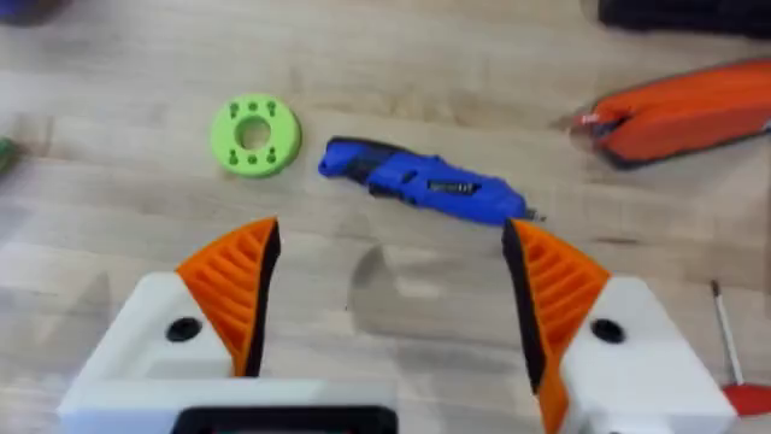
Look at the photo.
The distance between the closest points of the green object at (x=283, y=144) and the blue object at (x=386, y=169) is 3 centimeters.
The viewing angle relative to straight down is 8 degrees.
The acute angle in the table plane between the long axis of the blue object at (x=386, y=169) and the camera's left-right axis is 15 degrees.
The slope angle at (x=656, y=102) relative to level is 27 degrees.
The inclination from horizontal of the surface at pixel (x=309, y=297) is 0 degrees.
